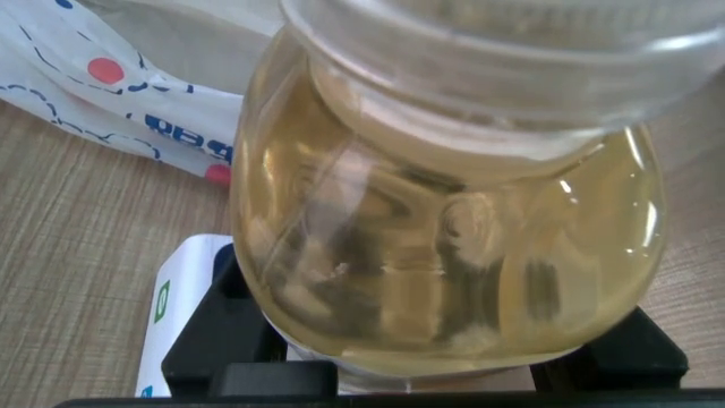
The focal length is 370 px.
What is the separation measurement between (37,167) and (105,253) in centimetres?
5.4

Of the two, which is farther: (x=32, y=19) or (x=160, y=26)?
(x=160, y=26)

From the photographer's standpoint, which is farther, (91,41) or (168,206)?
(168,206)

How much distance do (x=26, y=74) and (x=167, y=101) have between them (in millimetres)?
67

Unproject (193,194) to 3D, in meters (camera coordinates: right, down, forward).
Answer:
(-0.101, -0.005, 0.220)

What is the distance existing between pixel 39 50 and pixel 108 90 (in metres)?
0.030

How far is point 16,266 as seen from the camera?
153 millimetres

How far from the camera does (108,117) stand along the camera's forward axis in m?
0.190

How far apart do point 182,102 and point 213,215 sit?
6.9 cm

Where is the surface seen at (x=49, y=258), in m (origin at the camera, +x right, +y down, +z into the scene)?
(-0.138, 0.025, 0.161)

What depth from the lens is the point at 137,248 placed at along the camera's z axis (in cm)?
18.5

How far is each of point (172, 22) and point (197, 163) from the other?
14.1 centimetres

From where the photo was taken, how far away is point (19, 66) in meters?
0.175

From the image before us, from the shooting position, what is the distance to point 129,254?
0.596ft

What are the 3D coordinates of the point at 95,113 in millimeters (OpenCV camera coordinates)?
(-137, -46, 189)

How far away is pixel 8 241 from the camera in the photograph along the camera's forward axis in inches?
6.14

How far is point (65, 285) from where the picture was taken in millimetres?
160

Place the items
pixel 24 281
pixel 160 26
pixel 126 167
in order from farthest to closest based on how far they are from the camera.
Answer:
pixel 160 26 > pixel 126 167 > pixel 24 281

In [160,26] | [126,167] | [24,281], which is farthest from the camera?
[160,26]

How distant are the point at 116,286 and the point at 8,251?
0.140 feet

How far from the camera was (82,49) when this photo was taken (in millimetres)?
166

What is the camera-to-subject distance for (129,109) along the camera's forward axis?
186 millimetres

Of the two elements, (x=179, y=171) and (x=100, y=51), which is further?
(x=179, y=171)
